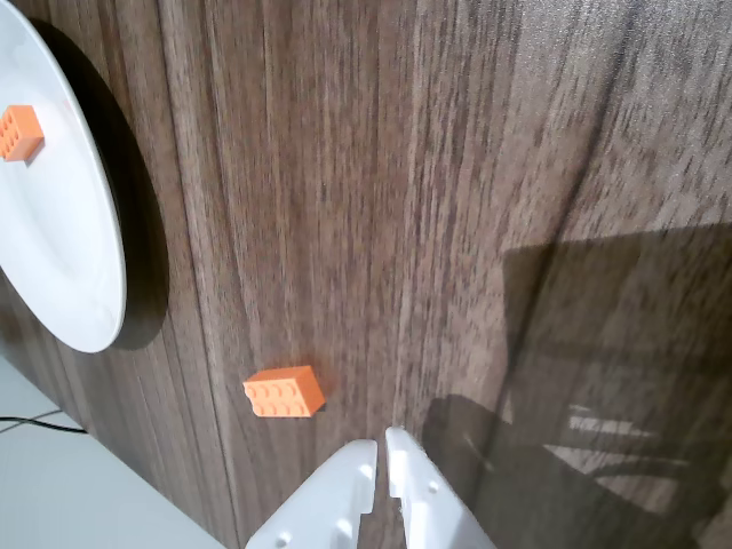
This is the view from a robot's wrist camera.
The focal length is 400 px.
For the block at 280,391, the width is 2 centimetres.
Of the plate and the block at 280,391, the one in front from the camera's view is the block.
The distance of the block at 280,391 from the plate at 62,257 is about 19 centimetres.
